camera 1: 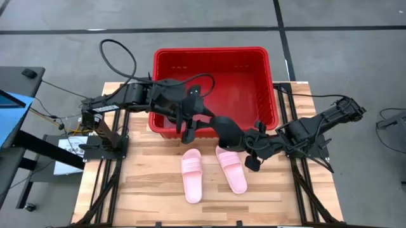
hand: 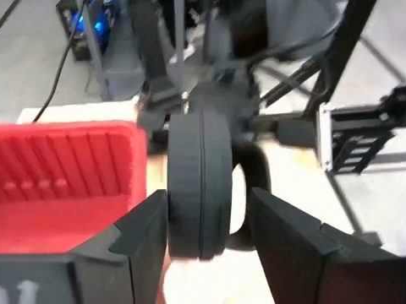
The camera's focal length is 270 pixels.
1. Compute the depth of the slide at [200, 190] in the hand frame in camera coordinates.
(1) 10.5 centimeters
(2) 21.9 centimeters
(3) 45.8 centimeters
(1)
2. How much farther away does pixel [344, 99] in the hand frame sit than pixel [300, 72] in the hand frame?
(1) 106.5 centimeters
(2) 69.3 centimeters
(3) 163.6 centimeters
(3)
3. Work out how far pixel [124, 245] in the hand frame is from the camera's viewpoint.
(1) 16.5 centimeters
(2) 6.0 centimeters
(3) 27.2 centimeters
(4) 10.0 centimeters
(2)
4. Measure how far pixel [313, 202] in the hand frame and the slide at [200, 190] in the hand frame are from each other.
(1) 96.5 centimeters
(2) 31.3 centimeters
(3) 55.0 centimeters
(3)
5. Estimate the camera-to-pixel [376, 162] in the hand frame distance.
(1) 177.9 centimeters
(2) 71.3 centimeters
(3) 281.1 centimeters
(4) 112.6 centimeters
(1)
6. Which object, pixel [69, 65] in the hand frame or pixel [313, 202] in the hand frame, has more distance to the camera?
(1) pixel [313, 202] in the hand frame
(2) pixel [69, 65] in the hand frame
(2)
